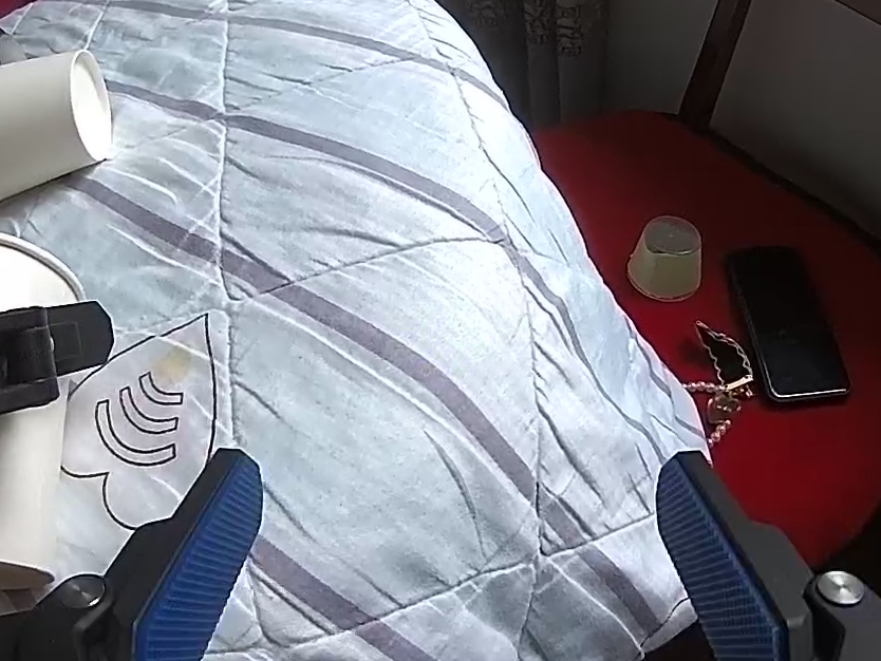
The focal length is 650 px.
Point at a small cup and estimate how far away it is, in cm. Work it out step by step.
Location: (664, 268)
Edges: (664, 215), (664, 300)
Size in the image = 300 - 215 = 85 px
Real size ≈ 7.0 cm
Depth = focal length × real size / size in the image = 650 × 7.0 / 85 = 53.5 cm
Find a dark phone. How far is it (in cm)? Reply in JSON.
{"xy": [799, 363], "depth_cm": 45.3}
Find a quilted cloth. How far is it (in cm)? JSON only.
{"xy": [341, 272], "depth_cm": 20.3}
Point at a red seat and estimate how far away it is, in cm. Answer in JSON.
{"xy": [811, 473], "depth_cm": 41.0}
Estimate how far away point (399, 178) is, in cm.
22.6
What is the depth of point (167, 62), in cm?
30.1
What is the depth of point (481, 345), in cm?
19.7
